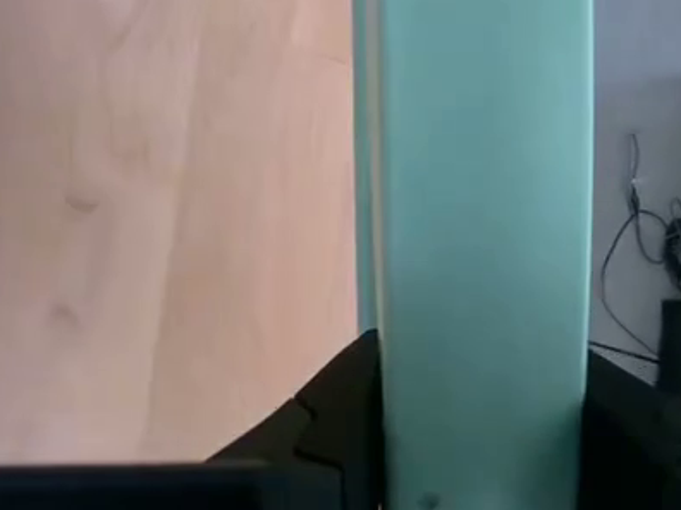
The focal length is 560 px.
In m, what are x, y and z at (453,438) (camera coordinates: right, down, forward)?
(0.015, 0.024, 0.072)

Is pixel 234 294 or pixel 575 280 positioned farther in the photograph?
pixel 234 294

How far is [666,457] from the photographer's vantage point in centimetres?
5.6

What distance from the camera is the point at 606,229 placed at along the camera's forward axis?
1859 millimetres

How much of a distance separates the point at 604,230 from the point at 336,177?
1.794m

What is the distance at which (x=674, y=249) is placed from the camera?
6.867ft

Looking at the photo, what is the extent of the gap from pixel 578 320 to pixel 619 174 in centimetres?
206.4

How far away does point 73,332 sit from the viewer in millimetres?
265

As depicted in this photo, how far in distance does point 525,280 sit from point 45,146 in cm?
24.2

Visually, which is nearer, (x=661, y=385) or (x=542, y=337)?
(x=542, y=337)

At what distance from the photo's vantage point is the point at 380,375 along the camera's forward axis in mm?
86

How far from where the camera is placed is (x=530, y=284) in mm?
69

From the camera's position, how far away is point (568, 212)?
2.66 inches

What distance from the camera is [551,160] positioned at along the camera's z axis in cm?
6.7

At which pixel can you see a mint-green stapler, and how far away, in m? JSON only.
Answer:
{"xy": [478, 200], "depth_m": 0.068}

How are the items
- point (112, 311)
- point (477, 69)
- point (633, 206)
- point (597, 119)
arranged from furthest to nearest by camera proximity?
1. point (633, 206)
2. point (597, 119)
3. point (112, 311)
4. point (477, 69)

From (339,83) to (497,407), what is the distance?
277mm

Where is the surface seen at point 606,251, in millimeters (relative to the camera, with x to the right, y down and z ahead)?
(939, -12, 1872)
